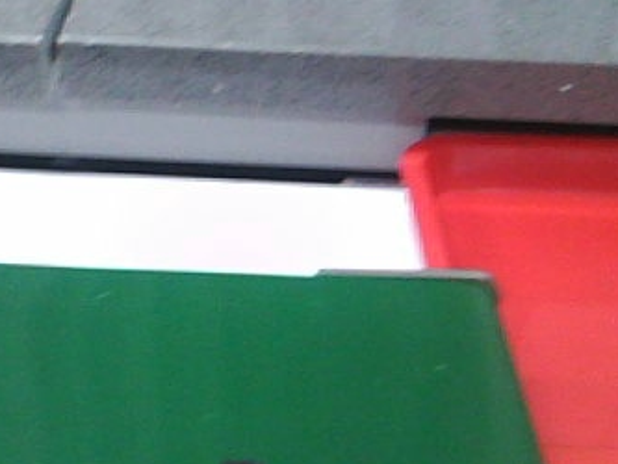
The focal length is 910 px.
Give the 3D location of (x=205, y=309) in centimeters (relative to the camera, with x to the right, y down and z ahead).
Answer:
(-4.2, 3.1, 36.4)

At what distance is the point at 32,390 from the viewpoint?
32.5 centimetres

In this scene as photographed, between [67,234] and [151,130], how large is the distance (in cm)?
8.3

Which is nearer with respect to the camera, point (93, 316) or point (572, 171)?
point (93, 316)

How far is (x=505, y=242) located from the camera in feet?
1.726

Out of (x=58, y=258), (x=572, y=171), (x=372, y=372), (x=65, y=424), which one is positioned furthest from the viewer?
(x=572, y=171)

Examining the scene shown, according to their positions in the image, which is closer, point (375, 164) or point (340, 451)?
point (340, 451)

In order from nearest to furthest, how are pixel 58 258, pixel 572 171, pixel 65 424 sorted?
pixel 65 424 < pixel 58 258 < pixel 572 171

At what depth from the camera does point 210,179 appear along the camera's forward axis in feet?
1.842

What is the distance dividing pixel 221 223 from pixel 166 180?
0.174 feet

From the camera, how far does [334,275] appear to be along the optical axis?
38.7cm

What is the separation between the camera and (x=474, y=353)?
14.09 inches

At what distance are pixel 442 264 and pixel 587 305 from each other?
3.26 inches

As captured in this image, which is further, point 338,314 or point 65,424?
point 338,314

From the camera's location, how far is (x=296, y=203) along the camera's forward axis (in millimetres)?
546

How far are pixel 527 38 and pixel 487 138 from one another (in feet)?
0.189

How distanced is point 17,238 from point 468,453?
291 millimetres

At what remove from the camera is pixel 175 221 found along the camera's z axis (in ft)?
1.714

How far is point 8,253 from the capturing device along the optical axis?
487 millimetres

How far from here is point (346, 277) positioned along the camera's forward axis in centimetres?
38.6

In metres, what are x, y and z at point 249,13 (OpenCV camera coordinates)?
(-0.034, -0.124, 0.529)

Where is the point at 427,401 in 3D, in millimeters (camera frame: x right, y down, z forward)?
(43, 62, 337)

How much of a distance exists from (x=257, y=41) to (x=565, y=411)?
0.248 m
